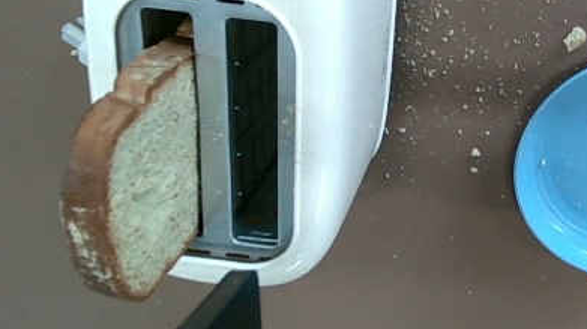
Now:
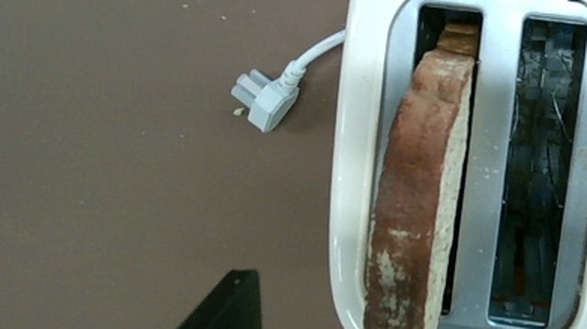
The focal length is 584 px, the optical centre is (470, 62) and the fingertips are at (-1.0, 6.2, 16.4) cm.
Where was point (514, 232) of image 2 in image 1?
[261, 169]
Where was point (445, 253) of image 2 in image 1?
[180, 198]
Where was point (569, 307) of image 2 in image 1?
[289, 230]
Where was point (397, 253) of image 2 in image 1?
[80, 222]
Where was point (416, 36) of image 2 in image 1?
[143, 32]
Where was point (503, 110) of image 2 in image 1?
[219, 90]
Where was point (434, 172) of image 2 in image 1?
[100, 167]
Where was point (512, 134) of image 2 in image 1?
[235, 104]
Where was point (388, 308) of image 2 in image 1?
[83, 257]
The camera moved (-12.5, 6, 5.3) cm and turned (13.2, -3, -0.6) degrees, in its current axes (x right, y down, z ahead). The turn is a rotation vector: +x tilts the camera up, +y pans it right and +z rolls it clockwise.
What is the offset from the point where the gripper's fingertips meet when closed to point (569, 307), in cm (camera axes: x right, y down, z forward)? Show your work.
Match in image 1: (289, 230)
Lens distortion: small
With the camera's turn undone = (289, 230) rotated by (-13.2, 3, 0.6) degrees = (303, 383)
Parallax in x = 303 - 569 = -266 px
Pixels from centre = 303 - 470 = -167 px
Depth = (focal length × move right - pixels from centre × move ahead) / parallax = (584 × (-12.5) - (-167) × 5.3) / (-266) = (-7300 - (-885.1)) / (-266) = -6414.9 / (-266) = 24.1 cm
Right of the camera = (x - centre x) × depth / focal length = (569 - 470) × 24.1 / 584 = 4.1 cm
Down from the camera = (y - centre y) × depth / focal length = (307 - 62) × 24.1 / 584 = 10.1 cm
From the fingertips = (right, down, depth) - fingertips = (4.1, 10.1, 24.1) - (-1.0, 6.2, 16.4) = (5.1, 3.9, 7.7) cm
Would closing now pinch that exact spot? no
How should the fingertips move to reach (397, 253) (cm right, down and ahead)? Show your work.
Match in image 1: (80, 222)
Lens distortion: small
With the camera's turn undone = (80, 222) rotated by (-13.2, 3, 0.6) degrees = (87, 366)
Parallax in x = 87 - 397 = -310 px
Pixels from centre = 87 - 470 = -383 px
Depth = (focal length × move right - pixels from centre × move ahead) / parallax = (584 × (-12.5) - (-383) × 5.3) / (-310) = (-7300 - (-2029.9)) / (-310) = -5270.1 / (-310) = 17.0 cm
Right of the camera = (x - centre x) × depth / focal length = (397 - 470) × 17.0 / 584 = -2.1 cm
Down from the camera = (y - centre y) × depth / focal length = (253 - 62) × 17.0 / 584 = 5.6 cm
From the fingertips = (right, down, depth) - fingertips = (-2.1, 5.6, 17.0) - (-1.0, 6.2, 16.4) = (-1.1, -0.6, 0.6) cm
Would closing now pinch that exact spot? maybe
